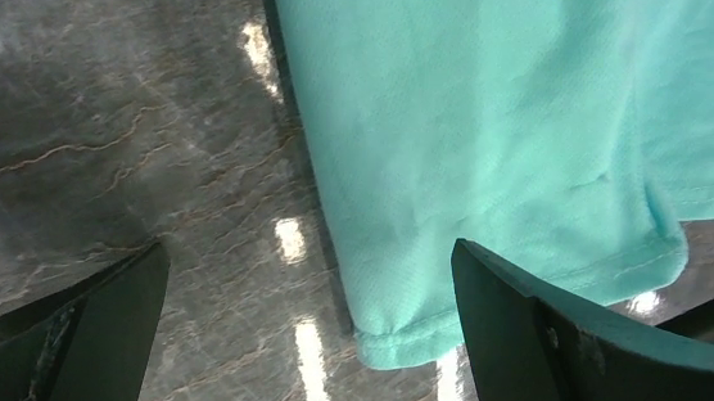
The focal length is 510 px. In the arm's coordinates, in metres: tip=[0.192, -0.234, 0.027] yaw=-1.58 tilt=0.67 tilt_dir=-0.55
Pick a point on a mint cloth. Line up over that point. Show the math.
Mint cloth: at (501, 44)
Spot straight below the gripper: (286, 233)
Offset right in the image ≈ 0.066 m
Offset up in the image ≈ 0.060 m
Image right, in the arm's axes = (cos(yaw), sin(yaw)) = (cos(-1.58), sin(-1.58)) = (-0.009, -1.000)
Image up, in the arm's axes = (-sin(yaw), cos(yaw)) = (1.000, -0.009)
Move = offset right * image right + offset up * image up = 0.066 * (-0.009, -1.000) + 0.060 * (1.000, -0.009) = (0.059, -0.067) m
New position = tip + move = (0.192, -0.234) + (0.059, -0.067) = (0.251, -0.301) m
Distance to move = sqrt(0.059^2 + (-0.067)^2) = 0.089 m
Lined up before the move (within 0.02 m)? 0.089 >= 0.02, so no
